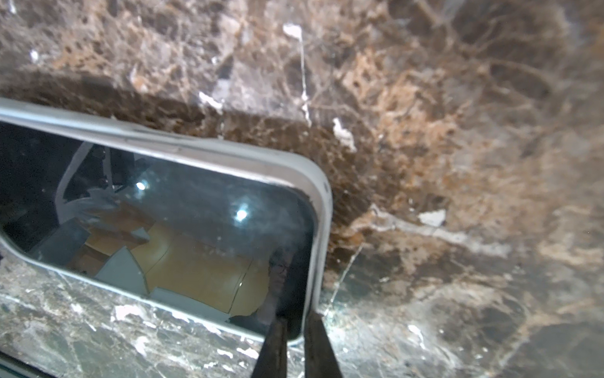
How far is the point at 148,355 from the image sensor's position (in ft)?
0.504

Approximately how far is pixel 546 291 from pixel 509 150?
0.046 m

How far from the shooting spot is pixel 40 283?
0.147m

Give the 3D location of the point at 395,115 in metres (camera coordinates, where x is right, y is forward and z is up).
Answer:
(0.025, 0.069, 0.018)

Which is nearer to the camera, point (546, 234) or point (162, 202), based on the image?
point (546, 234)

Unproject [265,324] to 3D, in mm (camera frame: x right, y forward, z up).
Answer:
(-15, 107, -52)

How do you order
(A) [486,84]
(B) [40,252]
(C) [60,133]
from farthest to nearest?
1. (B) [40,252]
2. (C) [60,133]
3. (A) [486,84]

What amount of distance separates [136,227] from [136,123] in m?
0.041

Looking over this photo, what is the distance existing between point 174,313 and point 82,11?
0.398ft

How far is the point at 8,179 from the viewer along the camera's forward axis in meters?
0.104

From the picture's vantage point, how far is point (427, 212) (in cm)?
7.9

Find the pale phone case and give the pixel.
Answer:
[184,147]

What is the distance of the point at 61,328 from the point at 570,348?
0.849ft

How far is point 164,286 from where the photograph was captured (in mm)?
114

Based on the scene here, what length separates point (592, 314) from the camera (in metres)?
0.081

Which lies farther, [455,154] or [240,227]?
[240,227]

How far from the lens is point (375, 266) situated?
0.298ft

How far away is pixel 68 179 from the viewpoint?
0.326 ft
